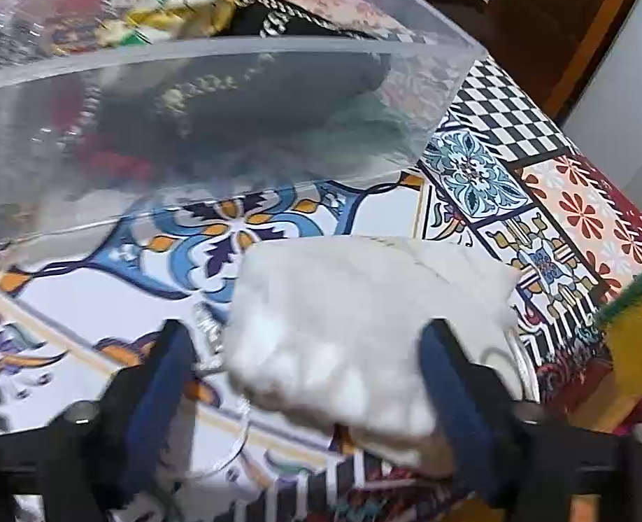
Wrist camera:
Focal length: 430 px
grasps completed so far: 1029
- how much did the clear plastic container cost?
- i can't tell what it cost from a photo.
- How much farther into the scene does the spot at x=530, y=150 lie than the spot at x=379, y=366 (millimetres)? Roughly is fine.
- 154 mm
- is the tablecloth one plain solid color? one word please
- no
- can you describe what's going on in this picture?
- a gripper with dark blue pads is positioned around a soft white bundle on a colorful patterned tablecloth, with a clear plastic container of assorted items behind it.
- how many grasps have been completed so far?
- 1029 grasps have been completed so far.
- Is the spot at x=394, y=147 farther from the camera than the white cloth wad located at x=357, y=333?
- Yes
